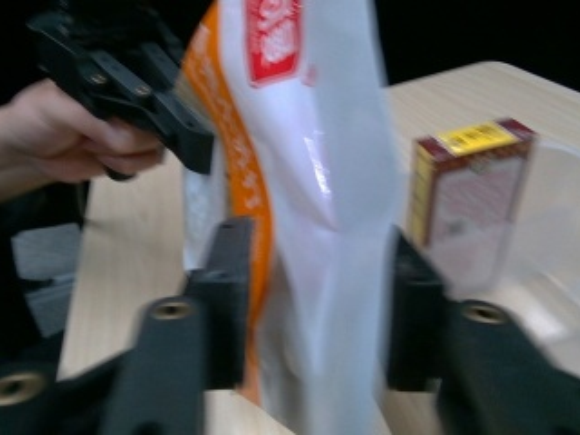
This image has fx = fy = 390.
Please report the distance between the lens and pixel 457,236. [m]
0.251
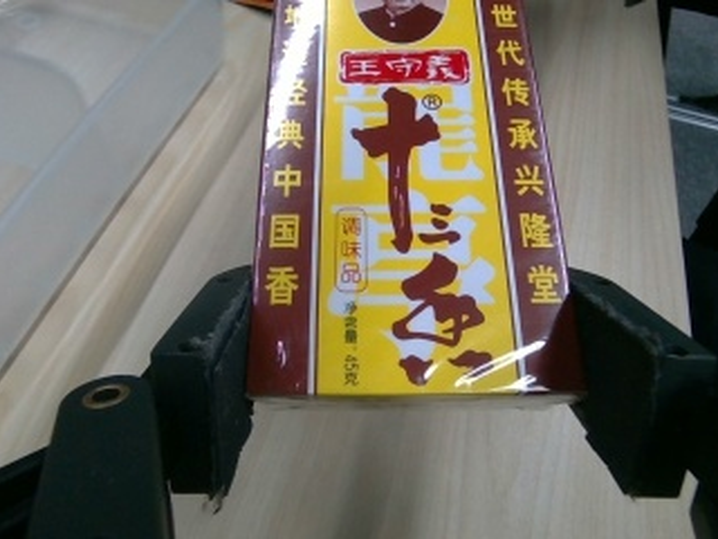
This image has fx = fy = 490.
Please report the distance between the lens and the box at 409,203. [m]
0.084
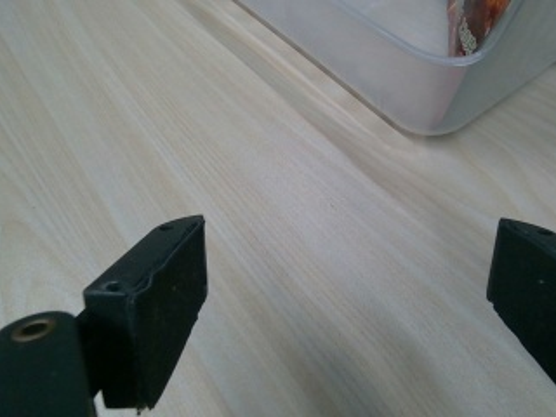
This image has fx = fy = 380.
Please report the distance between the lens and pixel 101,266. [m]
0.161
